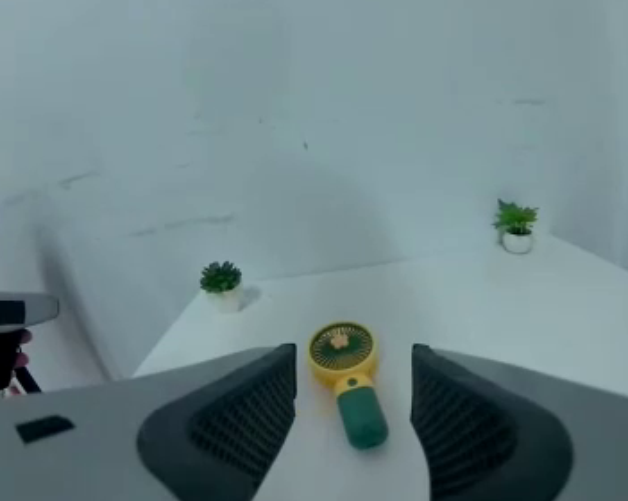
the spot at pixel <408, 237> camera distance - 50.1 cm.
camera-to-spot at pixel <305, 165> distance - 46.8 cm.
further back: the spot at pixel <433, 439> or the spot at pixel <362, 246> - The spot at pixel <362, 246>.
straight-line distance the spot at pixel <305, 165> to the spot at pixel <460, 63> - 35.2 cm.
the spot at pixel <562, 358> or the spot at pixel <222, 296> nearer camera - The spot at pixel <562, 358>.
